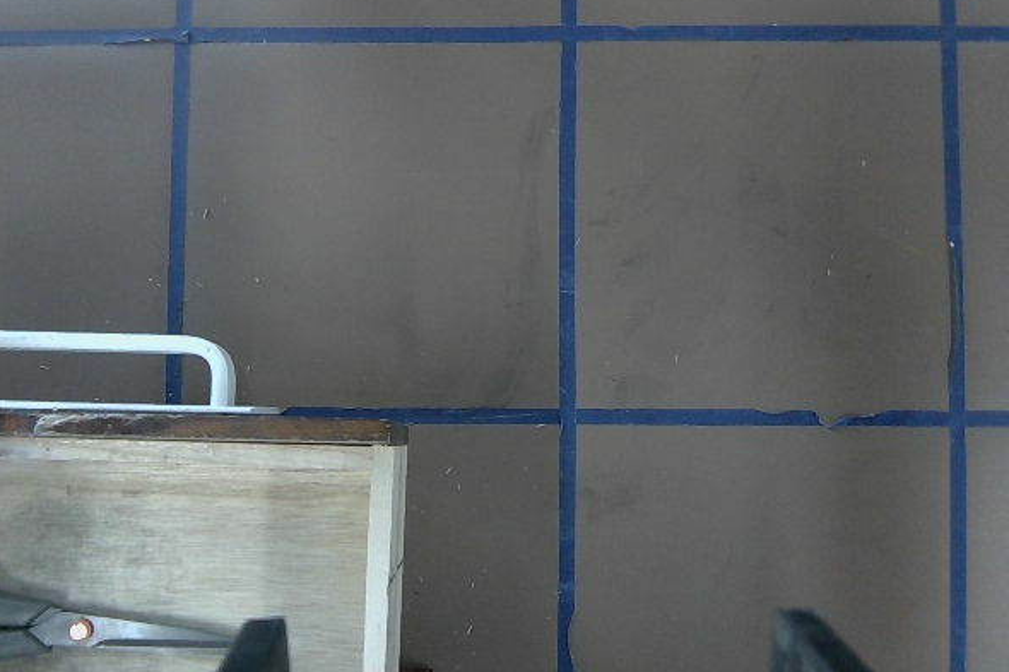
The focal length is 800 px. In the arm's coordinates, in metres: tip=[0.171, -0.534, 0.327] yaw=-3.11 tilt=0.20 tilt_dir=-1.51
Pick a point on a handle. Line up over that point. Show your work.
Handle: pixel (178, 347)
Going straight down, the gripper lands at: (495, 492)
Offset right in the image ≈ -0.137 m
Offset up in the image ≈ 0.077 m
Image right, in the arm's axes = (cos(yaw), sin(yaw)) = (cos(-3.11), sin(-3.11)) = (-1.000, -0.032)
Image up, in the arm's axes = (-sin(yaw), cos(yaw)) = (0.032, -1.000)
Move = offset right × image right + offset up × image up = -0.137 × (-1.000, -0.032) + 0.077 × (0.032, -1.000) = (0.139, -0.073) m
Goal = tip + move = (0.171, -0.534) + (0.139, -0.073) = (0.310, -0.607) m
Distance to move = √(0.139² + (-0.073)²) = 0.157 m
Lined up before the move (within 0.02 m)? 0.157 ≥ 0.02, so no
